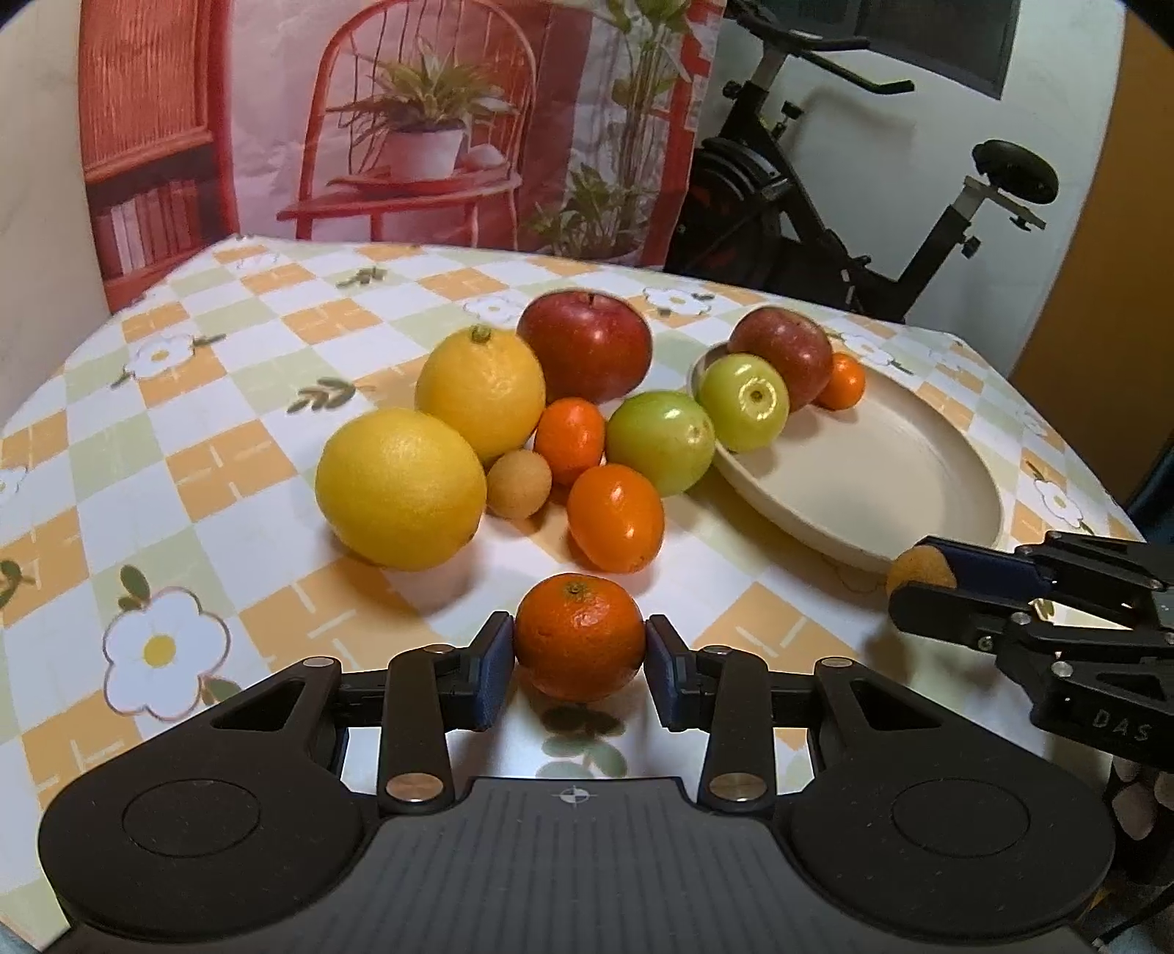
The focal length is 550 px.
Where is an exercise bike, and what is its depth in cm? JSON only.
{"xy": [743, 183], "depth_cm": 114.9}
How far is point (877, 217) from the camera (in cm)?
117.4
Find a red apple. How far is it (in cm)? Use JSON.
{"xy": [780, 336], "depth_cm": 26.7}
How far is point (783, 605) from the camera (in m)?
0.208
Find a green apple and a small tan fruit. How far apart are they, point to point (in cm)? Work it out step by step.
Green apple: at (662, 435), depth ~ 21.5 cm
Small tan fruit: at (519, 478), depth ~ 20.9 cm
Offset in the image plane ~ 5.8 cm
Depth offset = 21.5 - 20.9 = 0.6 cm
Distance = sqrt(offset in the image plane**2 + depth offset**2) = sqrt(5.8**2 + 0.6**2) = 5.8 cm
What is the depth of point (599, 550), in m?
0.194
